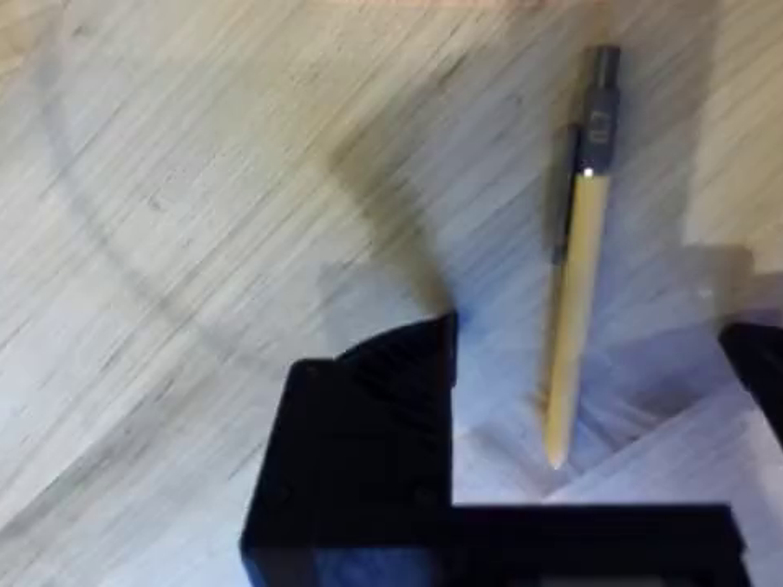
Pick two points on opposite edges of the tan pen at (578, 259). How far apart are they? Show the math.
Real size ≈ 14.4 cm
Edges: (550, 463), (608, 46)
Apparent size = √((608 - 550)² + (463 - 46)²) = 421 px
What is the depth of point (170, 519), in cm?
24.6
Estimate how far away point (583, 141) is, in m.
0.170
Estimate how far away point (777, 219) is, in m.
0.189
